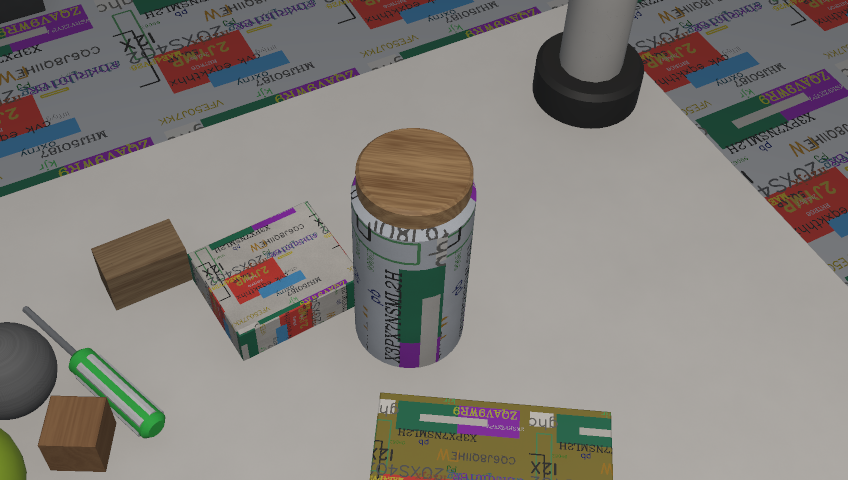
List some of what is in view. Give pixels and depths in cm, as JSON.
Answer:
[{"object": "block", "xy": [77, 433], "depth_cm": 61.1}, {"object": "jar", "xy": [411, 245], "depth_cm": 57.9}]

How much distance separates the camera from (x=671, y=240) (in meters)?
0.752

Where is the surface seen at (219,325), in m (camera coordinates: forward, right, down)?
(0.697, -0.130, 0.055)

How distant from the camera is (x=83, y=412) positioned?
619mm

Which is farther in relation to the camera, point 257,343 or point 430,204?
point 257,343

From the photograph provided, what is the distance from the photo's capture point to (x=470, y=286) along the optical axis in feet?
2.369

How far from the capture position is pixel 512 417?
1.906 ft

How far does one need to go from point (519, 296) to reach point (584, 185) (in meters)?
0.111

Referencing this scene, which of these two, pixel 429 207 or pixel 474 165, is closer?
pixel 429 207

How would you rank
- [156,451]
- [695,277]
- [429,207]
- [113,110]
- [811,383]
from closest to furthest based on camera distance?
[429,207]
[156,451]
[811,383]
[695,277]
[113,110]

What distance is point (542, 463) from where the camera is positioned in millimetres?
565

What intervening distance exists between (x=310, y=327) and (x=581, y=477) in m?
0.215

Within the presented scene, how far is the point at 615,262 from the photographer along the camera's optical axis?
0.738 meters

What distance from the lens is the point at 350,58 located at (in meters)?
2.002

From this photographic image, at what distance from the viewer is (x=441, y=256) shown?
59.2 centimetres

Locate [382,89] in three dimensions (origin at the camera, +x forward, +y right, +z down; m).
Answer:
(0.835, -0.032, -0.115)

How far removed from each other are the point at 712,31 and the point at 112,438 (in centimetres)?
169.3

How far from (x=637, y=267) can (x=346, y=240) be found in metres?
0.197
